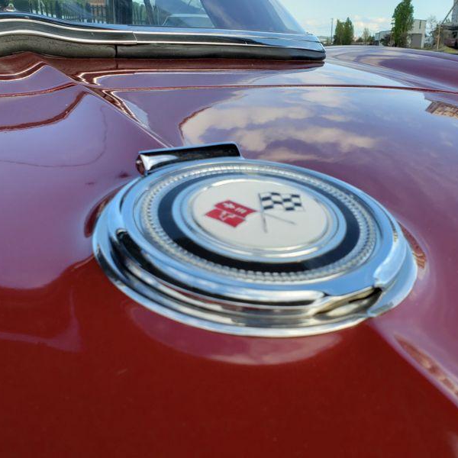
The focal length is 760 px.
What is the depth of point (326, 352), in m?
0.314
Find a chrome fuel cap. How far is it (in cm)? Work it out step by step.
Pixel: (254, 249)
Endpoints: (96, 230), (414, 267)
Size in pixels = √((414 − 96)² + (267 − 230)²) = 320 px
True size ≈ 14.3 cm
Distance from the camera = focal length × true size ÷ size in pixels = 760 × 14.3 ÷ 320 = 34.0 cm
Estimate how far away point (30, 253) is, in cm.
34.1
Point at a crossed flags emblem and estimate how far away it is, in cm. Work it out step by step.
Pixel: (266, 204)
Endpoints: (205, 215), (302, 203)
Size in pixels = √((302 − 205)² + (215 − 203)²) = 98 px
True size ≈ 4.6 cm
Distance from the camera = focal length × true size ÷ size in pixels = 760 × 4.6 ÷ 98 = 35.7 cm
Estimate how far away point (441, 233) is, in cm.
39.9
